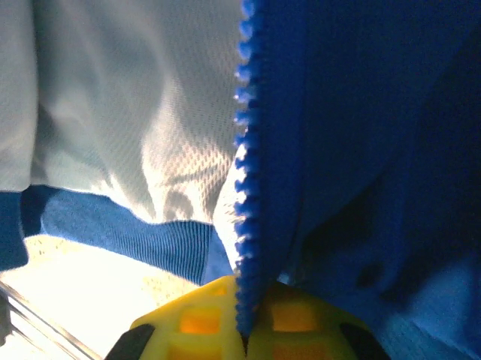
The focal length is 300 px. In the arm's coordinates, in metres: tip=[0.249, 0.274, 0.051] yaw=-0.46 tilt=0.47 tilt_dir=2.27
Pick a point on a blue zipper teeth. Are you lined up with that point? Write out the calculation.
Blue zipper teeth: at (249, 70)
Going straight down, the gripper lands at: (279, 245)
Offset right in the picture ≈ 0.005 m (as if seen from straight overhead; perspective puts the point's pixel left of the landing spot)
Offset up in the picture ≈ 0.065 m
Picture right, in the arm's axes = (cos(yaw), sin(yaw)) = (cos(-0.46), sin(-0.46)) = (0.896, -0.444)
Picture up, in the arm's axes = (-sin(yaw), cos(yaw)) = (0.444, 0.896)
Move = offset right × picture right + offset up × picture up = 0.005 × (0.896, -0.444) + 0.065 × (0.444, 0.896) = (0.033, 0.056) m
Target = tip + move = (0.249, 0.274) + (0.033, 0.056) = (0.282, 0.330) m
Distance to move = √(0.033² + 0.056²) = 0.065 m
Lined up (within 0.02 m)? 0.065 ≥ 0.02, so no
